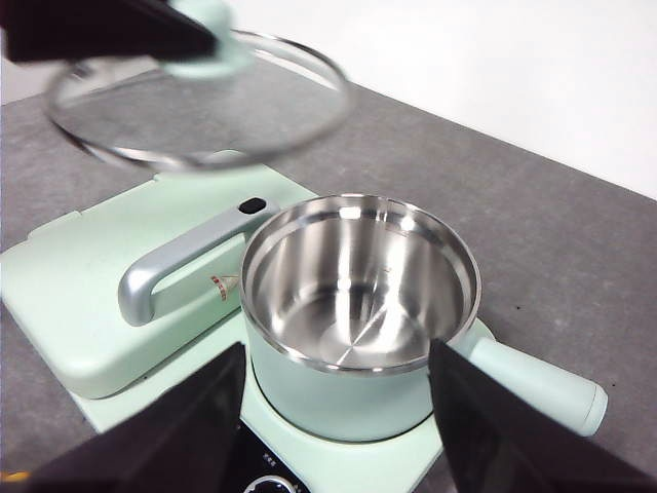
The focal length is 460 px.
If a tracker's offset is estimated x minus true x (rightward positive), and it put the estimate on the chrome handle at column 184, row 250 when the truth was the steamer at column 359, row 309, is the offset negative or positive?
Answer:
negative
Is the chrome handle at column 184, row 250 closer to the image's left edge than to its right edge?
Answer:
yes
